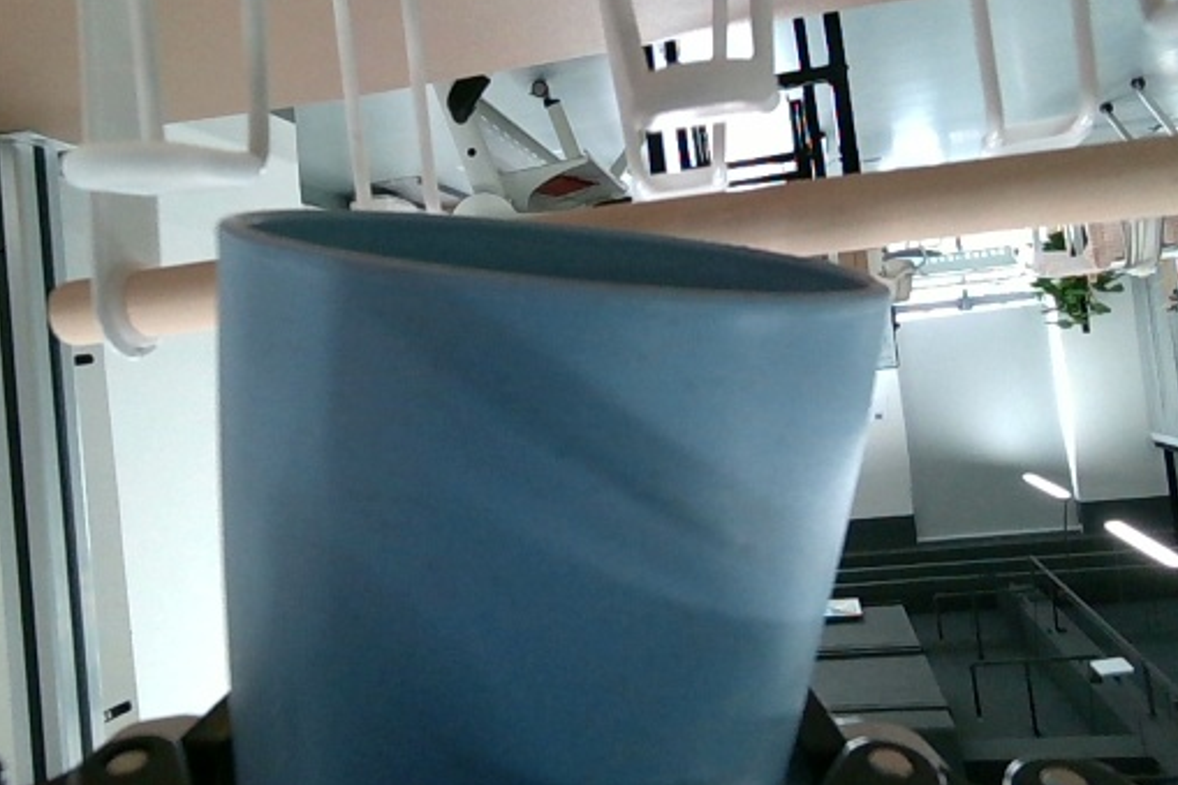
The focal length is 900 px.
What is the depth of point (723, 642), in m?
0.087
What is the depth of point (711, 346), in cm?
7.6
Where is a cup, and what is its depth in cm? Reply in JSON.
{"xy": [542, 464], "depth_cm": 7.6}
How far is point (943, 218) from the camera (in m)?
0.151
